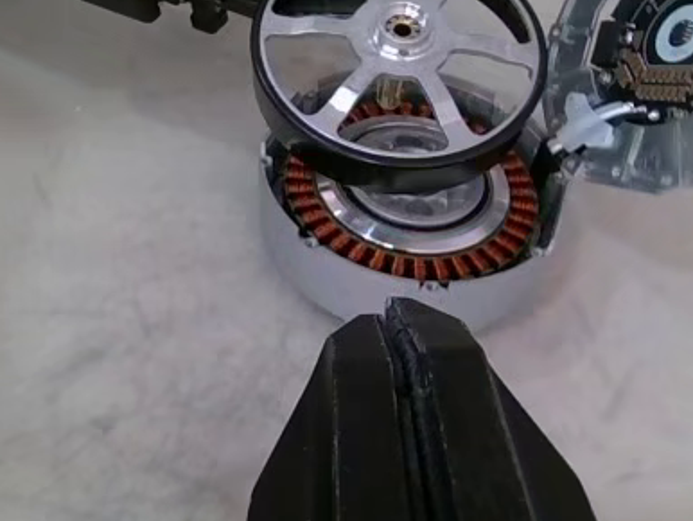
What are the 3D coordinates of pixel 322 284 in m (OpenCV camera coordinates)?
(-0.007, 0.007, 0.195)

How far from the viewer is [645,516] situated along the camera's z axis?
0.580 feet

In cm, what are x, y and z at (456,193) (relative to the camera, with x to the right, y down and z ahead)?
(3.3, -2.0, 21.4)

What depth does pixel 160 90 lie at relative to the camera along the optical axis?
276 millimetres

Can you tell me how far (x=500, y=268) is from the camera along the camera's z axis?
0.20 meters

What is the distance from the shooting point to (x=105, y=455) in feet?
0.58

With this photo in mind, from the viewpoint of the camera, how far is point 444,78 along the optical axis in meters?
0.21

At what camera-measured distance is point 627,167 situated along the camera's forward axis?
7.84 inches

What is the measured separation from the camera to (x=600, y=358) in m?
0.21

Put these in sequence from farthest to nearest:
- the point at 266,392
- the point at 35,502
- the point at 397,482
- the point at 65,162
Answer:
the point at 65,162
the point at 266,392
the point at 35,502
the point at 397,482

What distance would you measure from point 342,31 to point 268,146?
0.04 metres

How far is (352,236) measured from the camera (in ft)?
0.66

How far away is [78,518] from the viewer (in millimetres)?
167

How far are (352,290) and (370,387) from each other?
118mm

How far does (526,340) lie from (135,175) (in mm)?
142

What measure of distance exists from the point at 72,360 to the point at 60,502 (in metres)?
0.04

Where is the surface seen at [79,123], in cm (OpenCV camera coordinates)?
(-9.9, -5.1, 26.0)

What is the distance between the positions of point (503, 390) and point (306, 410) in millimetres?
21

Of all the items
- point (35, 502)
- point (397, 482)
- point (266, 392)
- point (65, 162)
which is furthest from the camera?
point (65, 162)

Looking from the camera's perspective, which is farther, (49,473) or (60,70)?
(60,70)

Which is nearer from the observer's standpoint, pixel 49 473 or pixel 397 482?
pixel 397 482

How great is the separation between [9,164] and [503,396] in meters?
0.22

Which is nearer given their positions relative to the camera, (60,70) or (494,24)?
(494,24)
